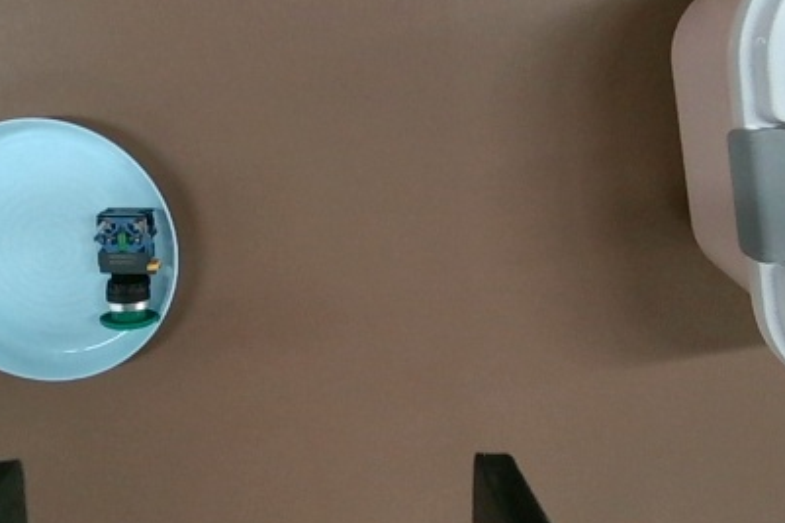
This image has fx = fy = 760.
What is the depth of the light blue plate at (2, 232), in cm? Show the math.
True size ≈ 18.1 cm
Opposite edges: (44, 120), (44, 379)
Apparent size = 379 − 120 = 259 px
Depth = focal length × true size / apparent size = 760 × 18.1 / 259 = 53.1 cm
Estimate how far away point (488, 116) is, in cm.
50.1
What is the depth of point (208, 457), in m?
0.56
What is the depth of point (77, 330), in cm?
53.6
